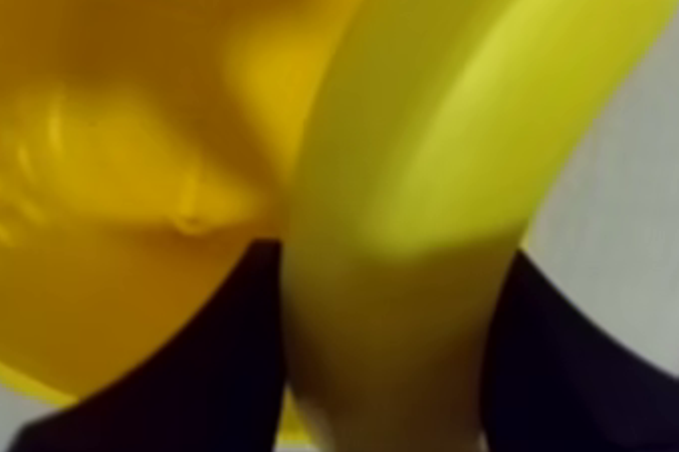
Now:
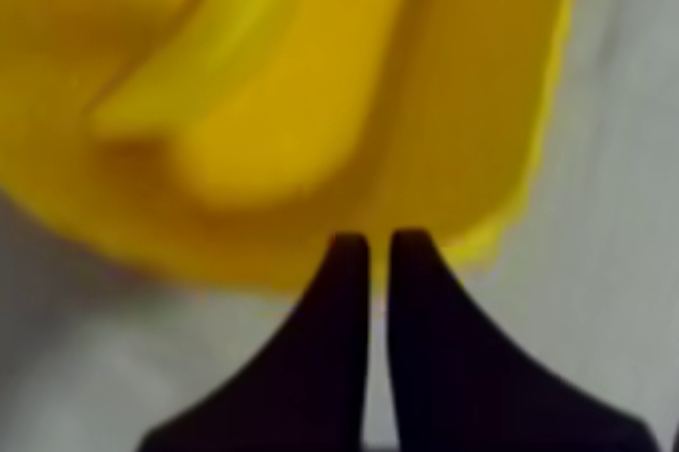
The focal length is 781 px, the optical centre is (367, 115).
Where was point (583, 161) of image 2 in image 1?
[581, 143]
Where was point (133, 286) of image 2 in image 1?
hidden
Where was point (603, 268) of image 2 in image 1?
[597, 255]
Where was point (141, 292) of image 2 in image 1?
hidden
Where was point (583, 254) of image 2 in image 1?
[576, 242]
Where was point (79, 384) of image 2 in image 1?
hidden
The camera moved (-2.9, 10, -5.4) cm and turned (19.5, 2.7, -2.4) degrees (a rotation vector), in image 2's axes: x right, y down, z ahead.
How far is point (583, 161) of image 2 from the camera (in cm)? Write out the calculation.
Match in image 1: (581, 143)
Lens distortion: too large to triangulate
Depth by eye ≈ 35.6 cm
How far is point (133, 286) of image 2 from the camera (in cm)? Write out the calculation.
Match in image 1: hidden, so can't triangulate
Depth by eye ≈ 31.7 cm
